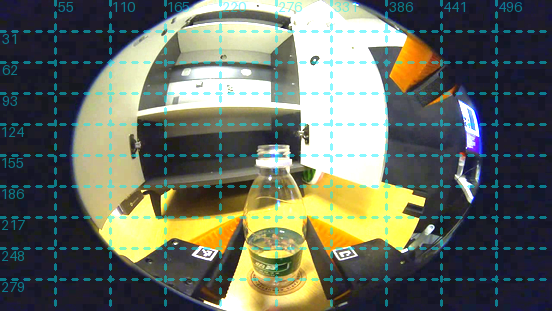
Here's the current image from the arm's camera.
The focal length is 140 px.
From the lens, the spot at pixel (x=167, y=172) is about 347 mm away.
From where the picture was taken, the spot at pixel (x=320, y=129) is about 330 mm away.
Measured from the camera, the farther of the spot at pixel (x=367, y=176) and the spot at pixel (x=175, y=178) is the spot at pixel (x=175, y=178).
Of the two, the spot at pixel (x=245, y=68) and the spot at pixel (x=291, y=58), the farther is the spot at pixel (x=245, y=68).
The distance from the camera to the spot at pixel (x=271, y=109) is 386 mm.
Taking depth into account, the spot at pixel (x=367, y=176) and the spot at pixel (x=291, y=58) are 515 mm apart.
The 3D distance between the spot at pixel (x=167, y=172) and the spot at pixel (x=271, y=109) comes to 405 mm.
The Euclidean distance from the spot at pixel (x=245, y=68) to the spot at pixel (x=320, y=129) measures 525 mm.
